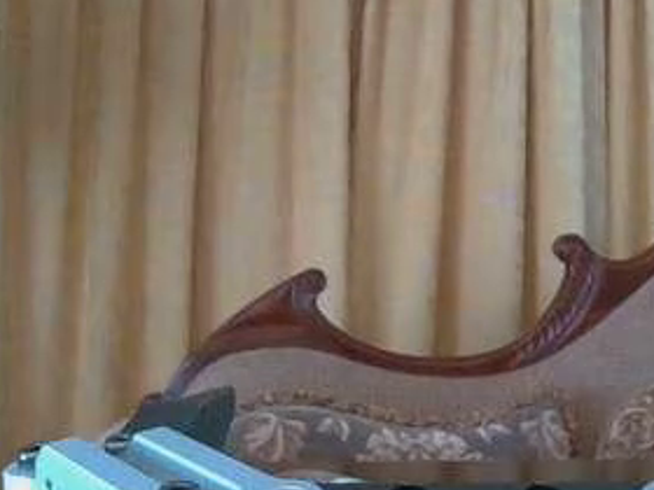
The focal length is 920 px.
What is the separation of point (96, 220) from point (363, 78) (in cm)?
79.8

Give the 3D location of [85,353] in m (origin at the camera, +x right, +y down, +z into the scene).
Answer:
(-0.630, 0.282, 2.506)

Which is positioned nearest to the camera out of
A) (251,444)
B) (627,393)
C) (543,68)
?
(251,444)

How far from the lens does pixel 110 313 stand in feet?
8.203

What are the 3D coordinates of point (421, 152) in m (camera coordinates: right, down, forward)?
(0.257, -0.250, 2.467)

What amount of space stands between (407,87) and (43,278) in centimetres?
108.6

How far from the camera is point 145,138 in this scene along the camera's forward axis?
247.2 cm

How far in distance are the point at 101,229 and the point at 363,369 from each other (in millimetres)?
925

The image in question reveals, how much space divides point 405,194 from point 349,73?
1.177ft

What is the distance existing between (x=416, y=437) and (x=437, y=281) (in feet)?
2.690

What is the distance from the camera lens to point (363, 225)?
2490mm

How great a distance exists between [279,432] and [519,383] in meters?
0.527

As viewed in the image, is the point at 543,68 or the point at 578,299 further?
the point at 543,68

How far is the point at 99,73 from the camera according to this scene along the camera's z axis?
2463mm

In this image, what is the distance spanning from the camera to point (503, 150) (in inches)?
96.59

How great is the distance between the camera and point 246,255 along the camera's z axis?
2507 mm

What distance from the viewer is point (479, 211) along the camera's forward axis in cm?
247.9

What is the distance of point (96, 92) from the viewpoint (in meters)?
2.464

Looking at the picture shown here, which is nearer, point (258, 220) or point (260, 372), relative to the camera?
point (260, 372)

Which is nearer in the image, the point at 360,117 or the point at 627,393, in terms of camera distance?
the point at 627,393

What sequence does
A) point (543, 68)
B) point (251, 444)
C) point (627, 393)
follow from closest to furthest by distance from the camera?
point (251, 444) → point (627, 393) → point (543, 68)

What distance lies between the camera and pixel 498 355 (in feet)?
6.433

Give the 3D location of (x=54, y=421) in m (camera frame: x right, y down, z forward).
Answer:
(-0.701, 0.455, 2.489)
